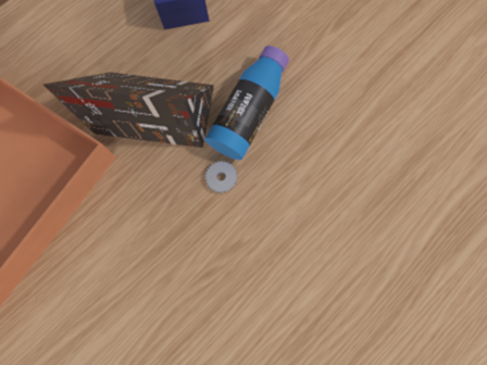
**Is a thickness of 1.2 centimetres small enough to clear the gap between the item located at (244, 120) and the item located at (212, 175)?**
No

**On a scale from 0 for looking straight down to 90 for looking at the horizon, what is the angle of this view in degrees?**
13

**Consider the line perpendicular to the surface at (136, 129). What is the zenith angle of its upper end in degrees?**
90

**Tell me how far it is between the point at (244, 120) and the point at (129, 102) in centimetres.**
11.4

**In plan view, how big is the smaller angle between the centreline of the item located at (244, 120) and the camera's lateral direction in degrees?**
62

